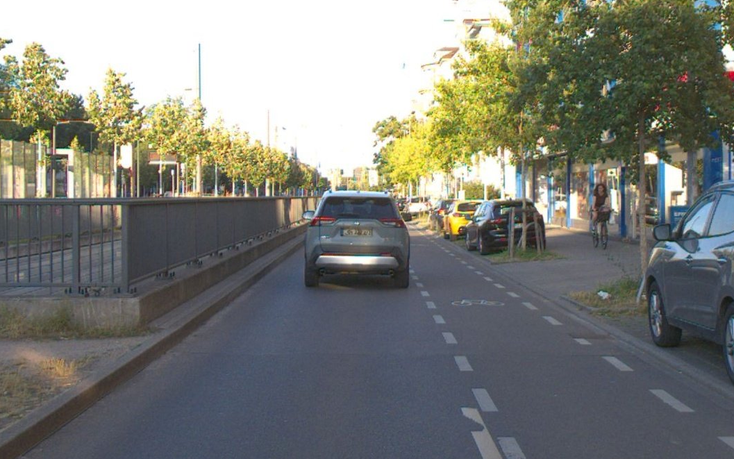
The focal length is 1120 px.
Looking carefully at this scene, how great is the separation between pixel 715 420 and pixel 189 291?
28.5 feet

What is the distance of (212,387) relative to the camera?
958 centimetres

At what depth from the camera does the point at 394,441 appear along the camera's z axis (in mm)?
7467

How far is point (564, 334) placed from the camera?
44.1 feet

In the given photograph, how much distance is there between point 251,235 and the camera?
25050mm

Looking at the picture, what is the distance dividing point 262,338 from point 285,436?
521cm

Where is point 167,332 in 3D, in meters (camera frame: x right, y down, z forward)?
(-2.17, 1.06, 12.27)

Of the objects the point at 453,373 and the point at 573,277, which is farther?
the point at 573,277

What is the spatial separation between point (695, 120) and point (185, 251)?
764 centimetres

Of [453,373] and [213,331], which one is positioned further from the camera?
[213,331]

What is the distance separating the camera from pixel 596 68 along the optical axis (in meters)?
15.9

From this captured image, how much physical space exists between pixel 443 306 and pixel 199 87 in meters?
51.1

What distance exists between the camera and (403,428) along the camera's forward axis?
7.84m

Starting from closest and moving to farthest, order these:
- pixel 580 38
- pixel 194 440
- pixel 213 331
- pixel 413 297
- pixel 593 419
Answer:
1. pixel 194 440
2. pixel 593 419
3. pixel 213 331
4. pixel 580 38
5. pixel 413 297

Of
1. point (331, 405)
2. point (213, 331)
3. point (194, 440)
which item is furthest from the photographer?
point (213, 331)

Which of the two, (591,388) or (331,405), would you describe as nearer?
(331,405)

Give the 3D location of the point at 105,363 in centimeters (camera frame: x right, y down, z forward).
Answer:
(-235, 114, 1014)

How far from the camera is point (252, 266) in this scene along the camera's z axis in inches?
912

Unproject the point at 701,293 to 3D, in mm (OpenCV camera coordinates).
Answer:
(3102, 565, 10388)

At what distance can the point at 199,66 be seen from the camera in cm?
6600

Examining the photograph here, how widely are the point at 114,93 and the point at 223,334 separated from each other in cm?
3059

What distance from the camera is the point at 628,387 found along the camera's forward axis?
377 inches

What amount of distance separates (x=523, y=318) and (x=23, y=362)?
7.27m
